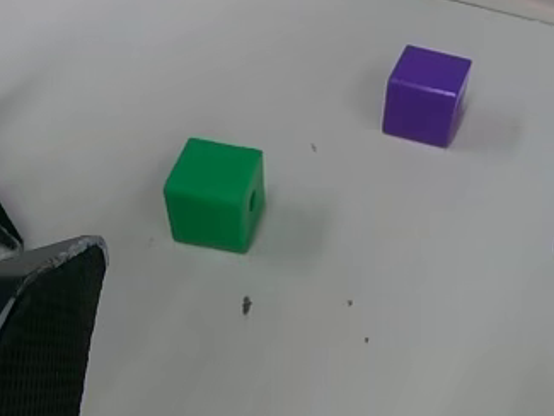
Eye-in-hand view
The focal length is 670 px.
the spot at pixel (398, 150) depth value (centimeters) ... 28.3
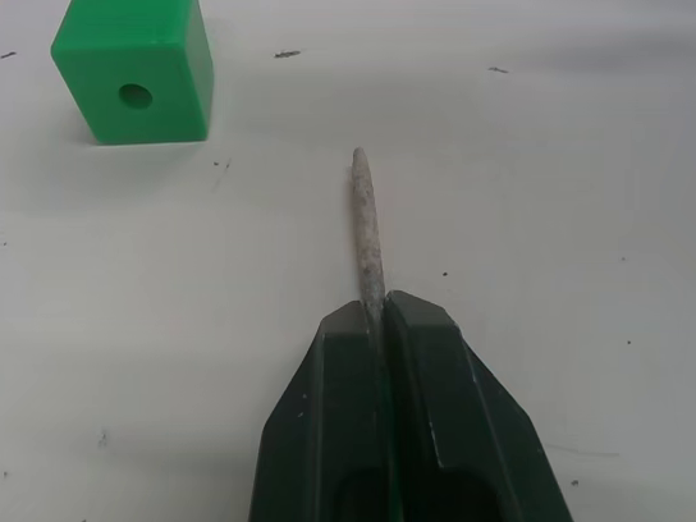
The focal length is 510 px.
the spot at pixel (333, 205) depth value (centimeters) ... 11.9
